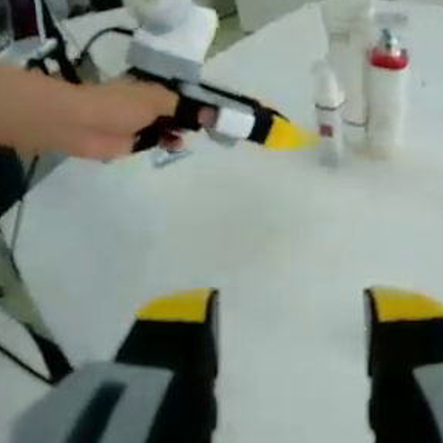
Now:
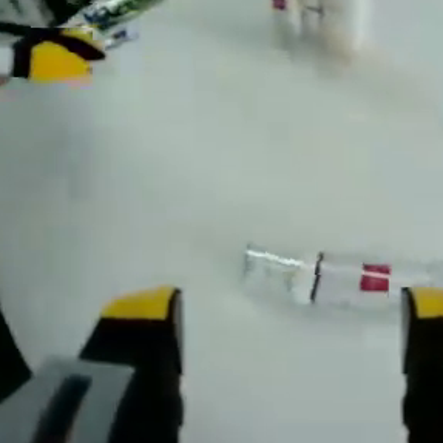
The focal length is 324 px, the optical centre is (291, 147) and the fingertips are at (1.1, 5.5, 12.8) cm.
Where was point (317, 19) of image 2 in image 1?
[361, 135]
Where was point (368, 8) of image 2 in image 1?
[405, 120]
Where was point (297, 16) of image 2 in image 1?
[341, 139]
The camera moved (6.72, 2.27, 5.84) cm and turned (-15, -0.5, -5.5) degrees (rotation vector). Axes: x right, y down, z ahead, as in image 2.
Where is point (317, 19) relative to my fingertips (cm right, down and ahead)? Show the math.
Match in image 1: (361, 135)
Lens distortion: small
Corrected for the turn = (361, 135) rotated by (15, 0.5, 5.5) degrees = (372, 55)
Disparity in x = 372 - 317 = 55 px
Pixels from centre = 372 - 291 = 81 px
Depth = (focal length * move right - pixels from centre * move ahead) / disparity = (324 * 6.72 - 81 * 5.84) / 55 = (2177.28 - 473.04) / 55 = 1704.24 / 55 = 31.0 cm
Right of the camera: about 2.6 cm
Down from the camera: about -13.1 cm
From the fingertips = (right, down, depth) - fingertips = (2.6, -13.1, 31.0) - (1.1, 5.5, 12.8) = (1.5, -18.6, 18.2) cm
Would closing now pinch that exact spot? no
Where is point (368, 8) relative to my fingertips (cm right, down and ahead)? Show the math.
Match in image 1: (405, 120)
Lens distortion: large, but it has little effect on this depth
Corrected for the turn = (405, 120) rotated by (15, 0.5, 5.5) degrees = (421, 43)
Disparity in x = 421 - 368 = 53 px
Pixels from centre = 421 - 291 = 130 px
Depth = (focal length * move right - pixels from centre * move ahead) / disparity = (324 * 6.72 - 130 * 5.84) / 53 = (2177.28 - 759.2) / 53 = 1418.08 / 53 = 26.8 cm
Right of the camera: about 6.9 cm
Down from the camera: about -12.6 cm
From the fingertips = (right, down, depth) - fingertips = (6.9, -12.6, 26.8) - (1.1, 5.5, 12.8) = (5.8, -18.1, 14.0) cm
Would closing now pinch that exact spot? no
